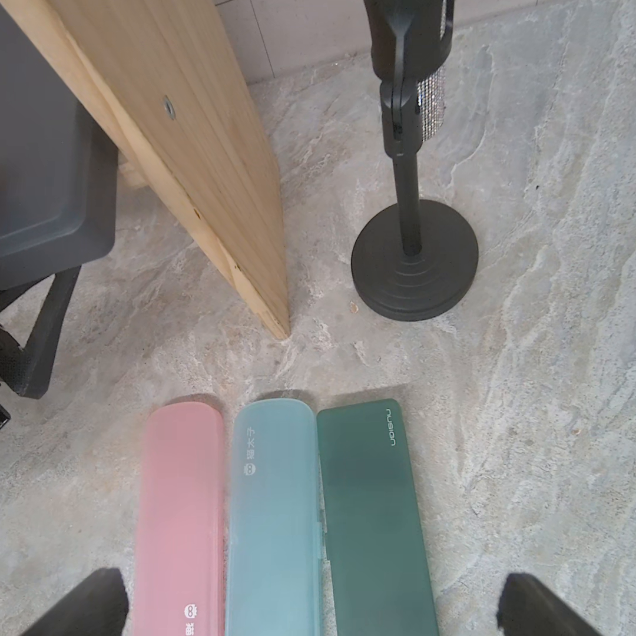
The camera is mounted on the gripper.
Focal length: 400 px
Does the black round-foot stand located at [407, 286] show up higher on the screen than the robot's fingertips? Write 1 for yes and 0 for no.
1.
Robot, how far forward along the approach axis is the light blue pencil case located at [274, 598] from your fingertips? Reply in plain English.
Around 13.8 cm to go.
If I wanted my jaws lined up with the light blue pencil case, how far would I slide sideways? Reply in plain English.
Just about 3.0 cm left.
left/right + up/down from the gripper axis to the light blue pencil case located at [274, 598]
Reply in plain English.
Move the gripper 3.0 cm left and 20.4 cm down.
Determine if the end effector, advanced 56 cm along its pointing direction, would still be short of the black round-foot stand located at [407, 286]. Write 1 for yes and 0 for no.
0
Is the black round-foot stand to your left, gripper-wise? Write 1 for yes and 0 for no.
0
